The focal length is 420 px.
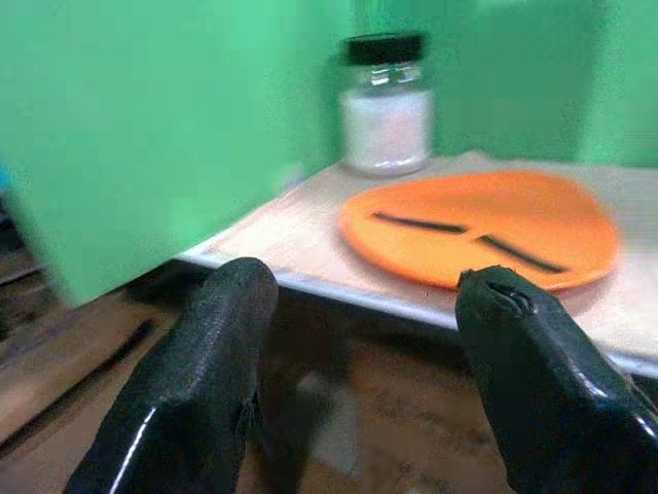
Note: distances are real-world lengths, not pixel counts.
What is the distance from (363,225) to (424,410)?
0.29 m

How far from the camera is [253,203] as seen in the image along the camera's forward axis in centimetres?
47.4

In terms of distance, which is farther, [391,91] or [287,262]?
[391,91]

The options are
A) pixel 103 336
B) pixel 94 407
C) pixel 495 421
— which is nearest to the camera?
pixel 495 421

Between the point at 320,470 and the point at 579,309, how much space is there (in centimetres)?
78.8

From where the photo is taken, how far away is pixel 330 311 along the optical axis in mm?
332

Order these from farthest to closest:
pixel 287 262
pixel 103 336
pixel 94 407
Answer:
1. pixel 103 336
2. pixel 94 407
3. pixel 287 262

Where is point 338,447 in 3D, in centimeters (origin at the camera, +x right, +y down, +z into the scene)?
(1.3, 39.2, 82.7)

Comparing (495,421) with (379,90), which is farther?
(379,90)

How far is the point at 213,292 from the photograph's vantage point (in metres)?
0.08

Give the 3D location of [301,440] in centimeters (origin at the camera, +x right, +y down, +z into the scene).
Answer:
(-6.3, 40.2, 87.3)

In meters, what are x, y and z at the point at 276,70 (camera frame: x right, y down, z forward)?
(-0.062, -0.196, 0.464)

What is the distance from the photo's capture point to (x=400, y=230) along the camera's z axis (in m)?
0.39

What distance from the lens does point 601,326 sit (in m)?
0.27

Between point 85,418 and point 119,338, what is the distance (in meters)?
0.12

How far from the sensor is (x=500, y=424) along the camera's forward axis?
78 millimetres

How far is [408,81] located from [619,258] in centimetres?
29.4

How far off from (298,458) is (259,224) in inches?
25.85

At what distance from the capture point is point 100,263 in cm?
35.2

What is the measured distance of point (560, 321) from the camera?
70 millimetres

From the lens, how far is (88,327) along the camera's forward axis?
59.6 centimetres

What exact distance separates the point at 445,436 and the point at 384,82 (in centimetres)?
45.1
